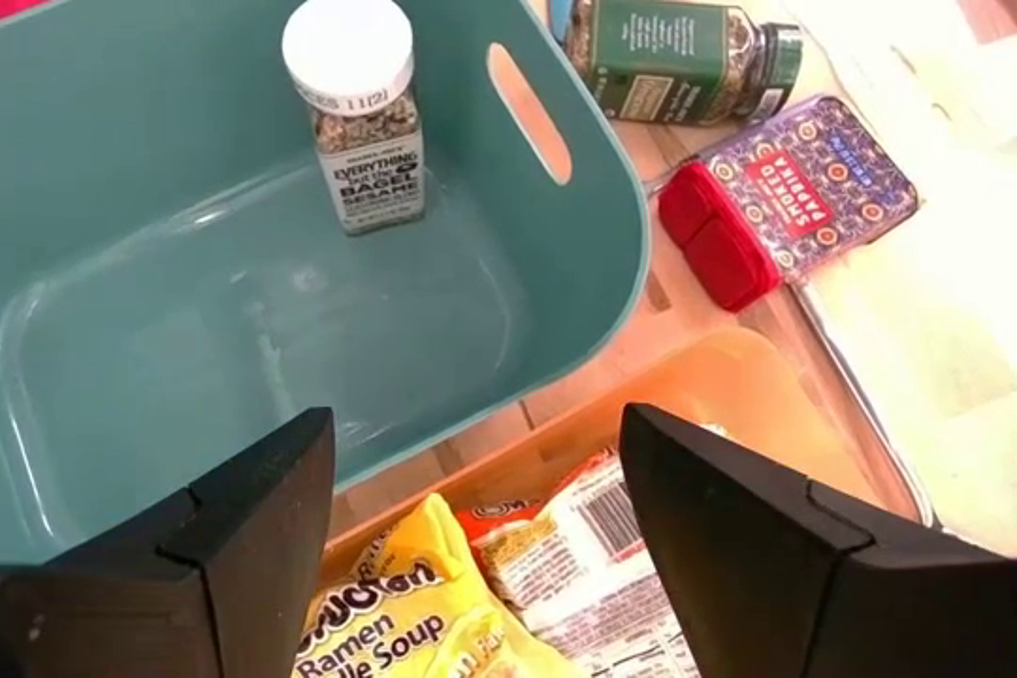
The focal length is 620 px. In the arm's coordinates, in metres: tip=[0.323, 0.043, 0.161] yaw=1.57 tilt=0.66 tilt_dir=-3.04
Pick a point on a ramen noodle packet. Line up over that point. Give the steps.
Ramen noodle packet: pixel (405, 622)
Going straight down, the gripper lands at: (488, 485)
Error right in the image ~ -0.031 m
Error up in the image ~ -0.049 m
Image right, in the arm's axes = (cos(yaw), sin(yaw)) = (cos(1.57), sin(1.57)) = (0.001, 1.000)
Image up, in the arm's axes = (-sin(yaw), cos(yaw)) = (-1.000, 0.001)
Move = error right * image right + error up * image up = -0.031 * (0.001, 1.000) + (-0.049) * (-1.000, 0.001) = (0.049, -0.031) m
New position = tip + move = (0.323, 0.043) + (0.049, -0.031) = (0.372, 0.012) m
Distance to move = sqrt(0.049**2 + (-0.031)**2) = 0.058 m
Lined up to begin with (within 0.02 m)? 0.058 >= 0.02, so no
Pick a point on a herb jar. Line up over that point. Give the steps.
Herb jar: pixel (347, 36)
Going straight down, the gripper lands at: (488, 485)
Error right in the image ~ -0.044 m
Error up in the image ~ 0.144 m
Image right, in the arm's axes = (cos(yaw), sin(yaw)) = (cos(1.57), sin(1.57)) = (0.001, 1.000)
Image up, in the arm's axes = (-sin(yaw), cos(yaw)) = (-1.000, 0.001)
Move = error right * image right + error up * image up = -0.044 * (0.001, 1.000) + 0.144 * (-1.000, 0.001) = (-0.144, -0.044) m
New position = tip + move = (0.323, 0.043) + (-0.144, -0.044) = (0.179, -0.001) m
Distance to move = sqrt((-0.144)**2 + (-0.044)**2) = 0.151 m
Lined up to begin with (within 0.02 m)? 0.151 >= 0.02, so no
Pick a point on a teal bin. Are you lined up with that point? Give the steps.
Teal bin: pixel (112, 298)
Going straight down, the gripper lands at: (488, 485)
Error right in the image ~ -0.180 m
Error up in the image ~ 0.090 m
Image right, in the arm's axes = (cos(yaw), sin(yaw)) = (cos(1.57), sin(1.57)) = (0.001, 1.000)
Image up, in the arm's axes = (-sin(yaw), cos(yaw)) = (-1.000, 0.001)
Move = error right * image right + error up * image up = -0.180 * (0.001, 1.000) + 0.090 * (-1.000, 0.001) = (-0.090, -0.180) m
New position = tip + move = (0.323, 0.043) + (-0.090, -0.180) = (0.233, -0.137) m
Distance to move = sqrt((-0.090)**2 + (-0.180)**2) = 0.201 m
Lined up (within 0.02 m)? 0.201 >= 0.02, so no
